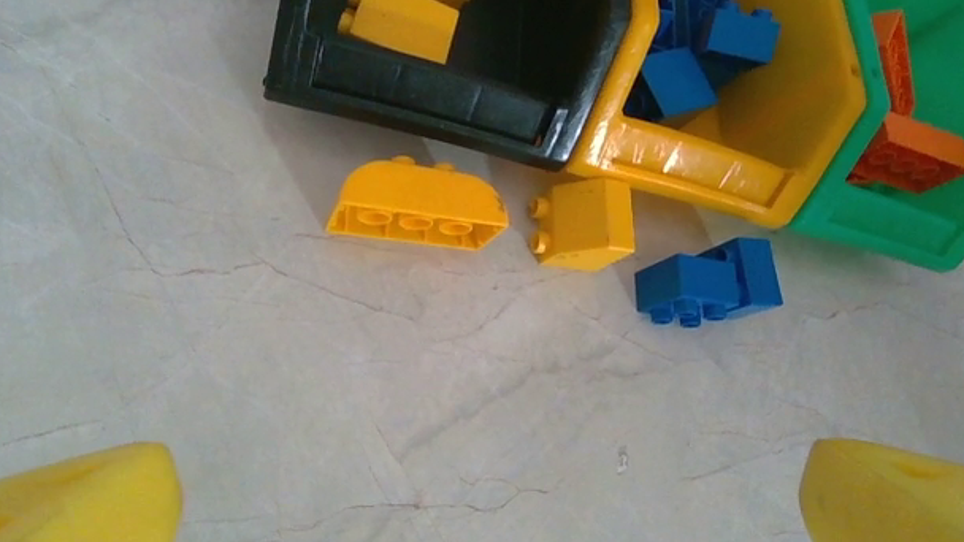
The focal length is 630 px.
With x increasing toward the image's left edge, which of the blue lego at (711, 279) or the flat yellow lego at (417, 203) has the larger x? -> the flat yellow lego
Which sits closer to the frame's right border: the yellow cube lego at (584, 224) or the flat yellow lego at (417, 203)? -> the yellow cube lego
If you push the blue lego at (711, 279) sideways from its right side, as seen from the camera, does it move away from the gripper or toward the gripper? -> toward the gripper
